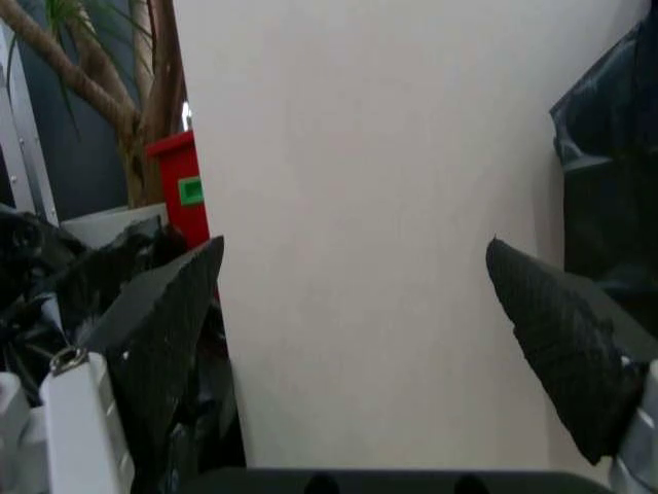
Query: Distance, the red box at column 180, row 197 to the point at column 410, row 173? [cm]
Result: 48.7cm
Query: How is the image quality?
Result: Slightly soft and grainy
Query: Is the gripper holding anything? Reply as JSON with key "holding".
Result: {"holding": false}
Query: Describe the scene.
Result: A pale, plain flat surface fills most of the view, with two dark gripper fingers reaching in from the left and right. Shiny black plastic is visible at both sides. At the upper left are a plant with a woody trunk and a red object with a green patch.
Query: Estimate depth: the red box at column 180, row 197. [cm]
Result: 69.3cm
